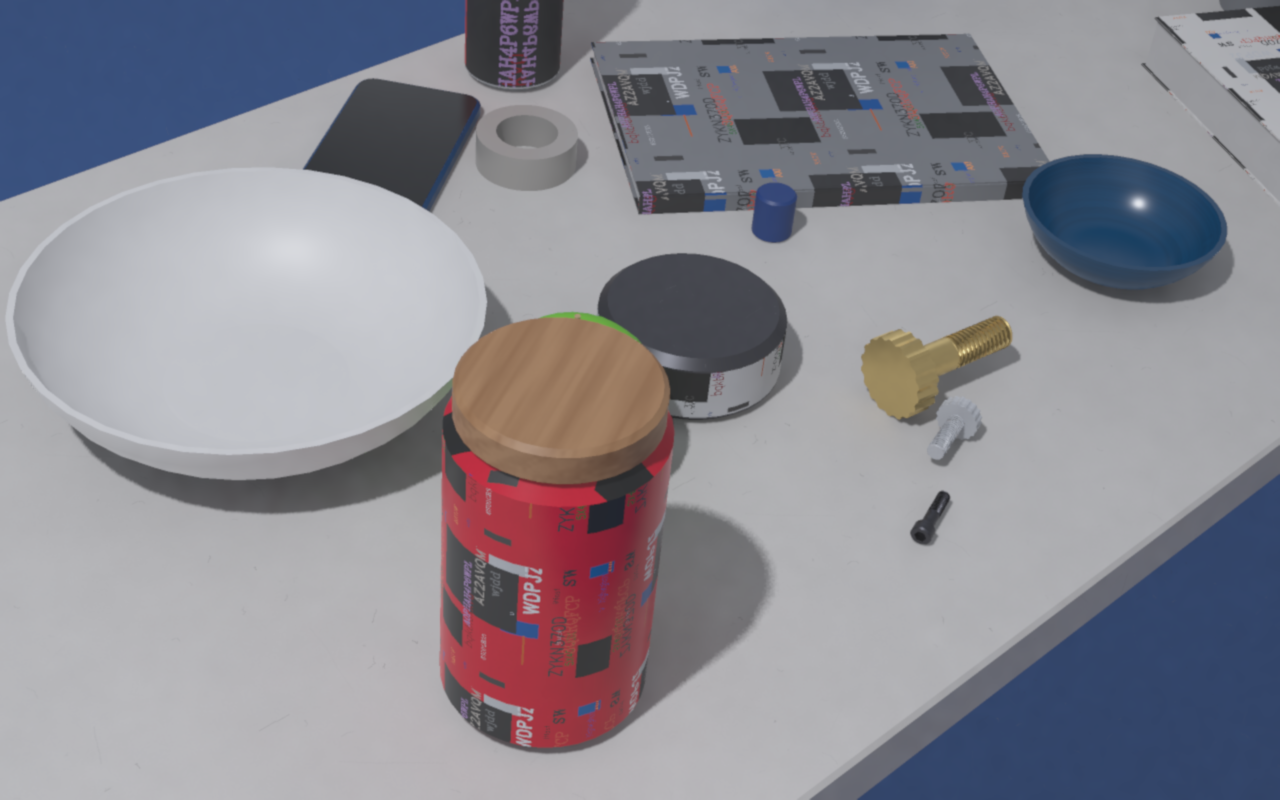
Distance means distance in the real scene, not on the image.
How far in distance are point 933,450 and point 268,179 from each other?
1.072 feet

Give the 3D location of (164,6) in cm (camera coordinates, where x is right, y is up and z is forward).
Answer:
(-67.2, 55.6, 261.6)

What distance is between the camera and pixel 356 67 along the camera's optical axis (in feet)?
8.300

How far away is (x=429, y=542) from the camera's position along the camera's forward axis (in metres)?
0.746

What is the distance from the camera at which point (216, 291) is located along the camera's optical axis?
84.5 centimetres

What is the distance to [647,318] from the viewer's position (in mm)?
812

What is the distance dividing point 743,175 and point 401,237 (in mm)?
197

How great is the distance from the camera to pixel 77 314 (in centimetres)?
80.3

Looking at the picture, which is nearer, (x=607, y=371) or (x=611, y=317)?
(x=607, y=371)

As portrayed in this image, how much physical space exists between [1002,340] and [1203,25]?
0.336m

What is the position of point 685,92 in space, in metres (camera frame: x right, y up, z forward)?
(0.025, 0.167, 1.008)

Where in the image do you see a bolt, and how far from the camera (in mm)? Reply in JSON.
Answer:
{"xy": [930, 519], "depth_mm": 768}

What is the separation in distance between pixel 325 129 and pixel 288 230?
131 mm

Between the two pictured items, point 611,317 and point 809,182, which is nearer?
point 611,317

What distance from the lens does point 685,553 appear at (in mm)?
752

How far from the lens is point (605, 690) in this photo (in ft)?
2.145

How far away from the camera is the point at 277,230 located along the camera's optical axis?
0.857 m

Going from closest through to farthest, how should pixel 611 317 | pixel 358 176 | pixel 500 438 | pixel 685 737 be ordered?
pixel 500 438 → pixel 685 737 → pixel 611 317 → pixel 358 176
